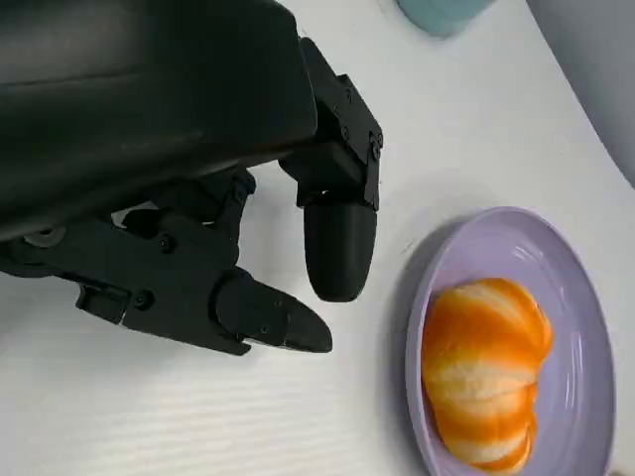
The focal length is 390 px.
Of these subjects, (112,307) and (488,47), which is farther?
(488,47)

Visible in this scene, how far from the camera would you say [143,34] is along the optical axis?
0.061m

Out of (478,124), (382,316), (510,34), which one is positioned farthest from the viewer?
(510,34)

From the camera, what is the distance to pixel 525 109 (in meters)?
0.328

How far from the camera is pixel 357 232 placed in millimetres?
131

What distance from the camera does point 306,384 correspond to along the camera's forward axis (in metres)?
0.187

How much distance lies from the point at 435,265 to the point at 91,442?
0.564 feet

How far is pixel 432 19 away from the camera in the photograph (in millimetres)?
260

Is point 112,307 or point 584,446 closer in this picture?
point 112,307

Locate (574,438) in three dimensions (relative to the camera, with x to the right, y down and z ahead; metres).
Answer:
(0.176, 0.140, 0.270)

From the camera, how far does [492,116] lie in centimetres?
30.1

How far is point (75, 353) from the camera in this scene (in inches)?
5.62

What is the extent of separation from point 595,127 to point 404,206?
12.84 inches

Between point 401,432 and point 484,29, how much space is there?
0.310m

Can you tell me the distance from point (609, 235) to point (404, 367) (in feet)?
0.930

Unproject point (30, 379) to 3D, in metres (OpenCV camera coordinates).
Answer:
(-0.102, 0.049, 0.135)

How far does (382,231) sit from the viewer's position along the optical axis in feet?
0.743

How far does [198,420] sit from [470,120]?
10.28 inches

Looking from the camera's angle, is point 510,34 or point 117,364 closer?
point 117,364

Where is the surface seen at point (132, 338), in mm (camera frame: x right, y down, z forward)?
(-75, 39, 153)

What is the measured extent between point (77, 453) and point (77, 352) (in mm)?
35

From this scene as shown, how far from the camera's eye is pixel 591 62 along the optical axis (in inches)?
15.42

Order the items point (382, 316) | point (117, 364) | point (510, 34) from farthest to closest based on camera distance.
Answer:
point (510, 34)
point (382, 316)
point (117, 364)
